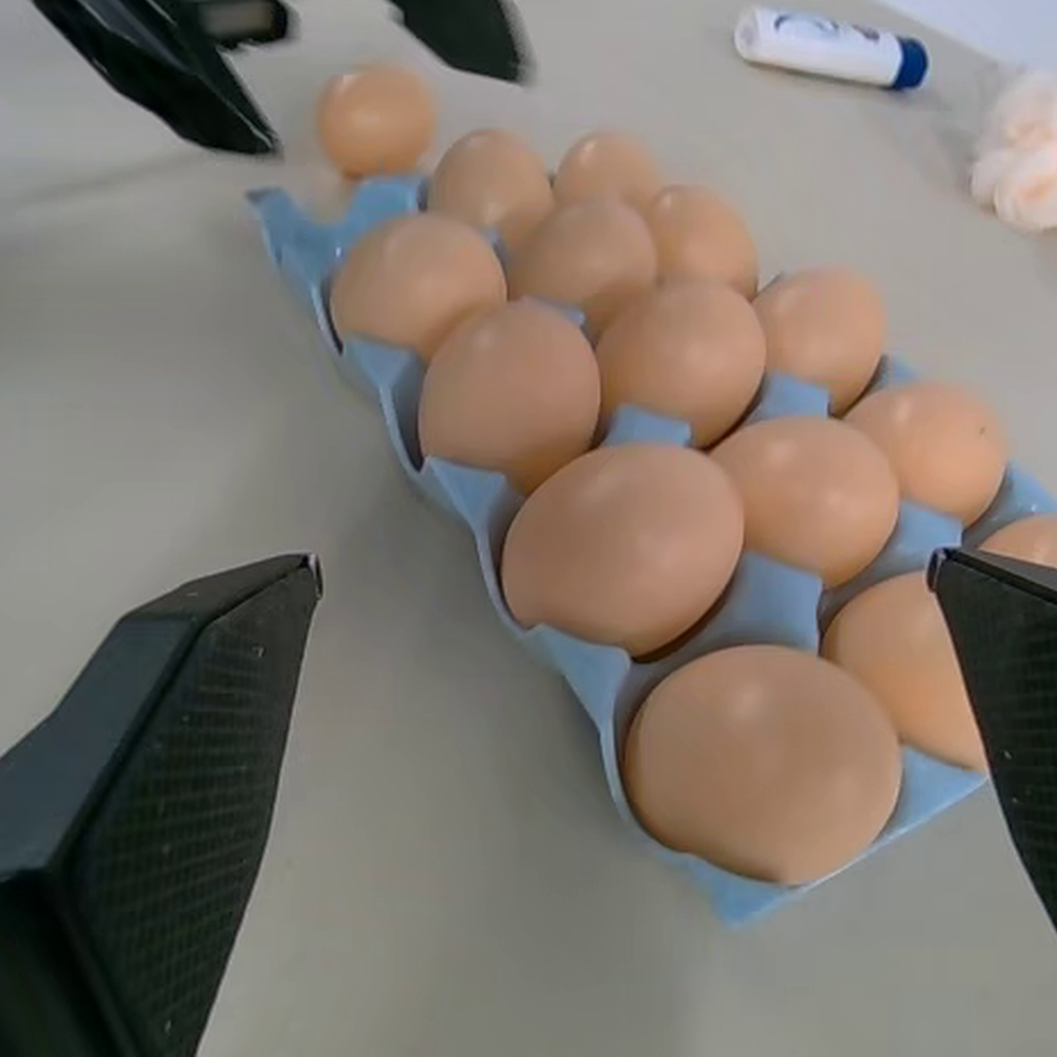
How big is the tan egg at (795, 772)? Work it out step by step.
Physical size ≈ 4.7 cm
Edges: (640, 713), (891, 809)
Apparent size = √((891 - 640)² + (809 - 713)²) = 269 px
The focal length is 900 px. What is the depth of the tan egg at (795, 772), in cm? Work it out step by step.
Distance = focal length × physical size / apparent size = 900 × 4.7 / 269 = 15.7 cm
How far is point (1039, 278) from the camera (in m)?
0.39
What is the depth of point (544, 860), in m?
0.17
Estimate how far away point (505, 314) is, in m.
0.21
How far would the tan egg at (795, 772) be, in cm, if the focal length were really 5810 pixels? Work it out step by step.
Distance = focal length × physical size / apparent size = 5810 × 4.7 / 269 = 101.5 cm
